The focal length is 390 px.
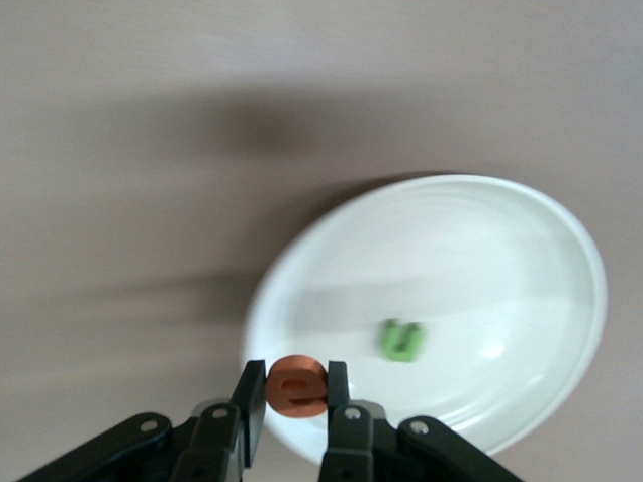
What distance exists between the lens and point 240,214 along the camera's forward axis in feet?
0.653

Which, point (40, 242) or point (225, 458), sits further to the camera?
point (40, 242)

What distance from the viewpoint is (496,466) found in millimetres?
94

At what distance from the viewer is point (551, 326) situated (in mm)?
230

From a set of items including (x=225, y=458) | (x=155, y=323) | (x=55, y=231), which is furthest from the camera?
(x=155, y=323)

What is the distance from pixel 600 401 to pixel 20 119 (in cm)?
38.8

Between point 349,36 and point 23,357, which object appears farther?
point 23,357

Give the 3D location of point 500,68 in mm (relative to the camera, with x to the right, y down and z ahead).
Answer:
(86, -82, 185)

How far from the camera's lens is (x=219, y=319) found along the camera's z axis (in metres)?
0.221

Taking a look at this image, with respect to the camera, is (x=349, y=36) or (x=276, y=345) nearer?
(x=349, y=36)

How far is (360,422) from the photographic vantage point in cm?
11.3

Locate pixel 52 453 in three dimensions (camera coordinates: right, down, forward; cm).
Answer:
(-17.1, 13.5, 24.7)

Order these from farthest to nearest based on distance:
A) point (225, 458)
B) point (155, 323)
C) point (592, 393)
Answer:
point (592, 393), point (155, 323), point (225, 458)

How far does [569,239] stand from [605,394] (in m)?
0.150

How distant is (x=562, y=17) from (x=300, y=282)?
17.7cm

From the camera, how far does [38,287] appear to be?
20.4cm

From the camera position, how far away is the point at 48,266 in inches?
7.88

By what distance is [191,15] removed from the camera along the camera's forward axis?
0.165 meters

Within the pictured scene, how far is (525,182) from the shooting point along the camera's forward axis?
208 mm

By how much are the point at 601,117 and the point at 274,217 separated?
0.576 feet

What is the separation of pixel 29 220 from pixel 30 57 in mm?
75

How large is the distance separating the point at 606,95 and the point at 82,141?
25.5 cm

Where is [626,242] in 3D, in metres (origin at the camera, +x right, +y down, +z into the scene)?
(0.180, 0.001, 0.228)
